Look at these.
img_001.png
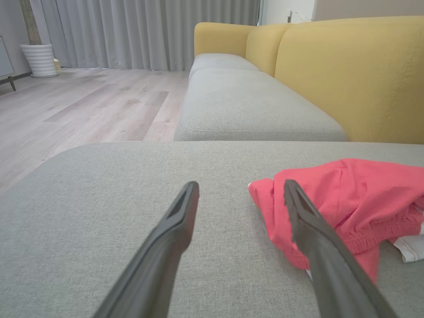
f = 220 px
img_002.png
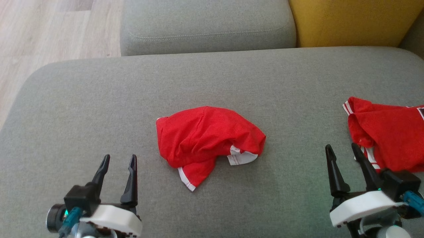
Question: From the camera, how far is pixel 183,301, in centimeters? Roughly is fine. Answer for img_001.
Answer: Approx. 19cm

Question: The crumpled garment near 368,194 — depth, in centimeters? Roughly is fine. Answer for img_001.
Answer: Approx. 18cm

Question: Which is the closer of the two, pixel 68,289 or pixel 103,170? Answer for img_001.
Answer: Pixel 68,289

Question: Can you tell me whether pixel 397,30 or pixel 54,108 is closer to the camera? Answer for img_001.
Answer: Pixel 397,30

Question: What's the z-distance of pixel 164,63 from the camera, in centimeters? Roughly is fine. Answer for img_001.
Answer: Approx. 355cm

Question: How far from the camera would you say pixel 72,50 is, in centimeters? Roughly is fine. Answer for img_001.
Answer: Approx. 347cm

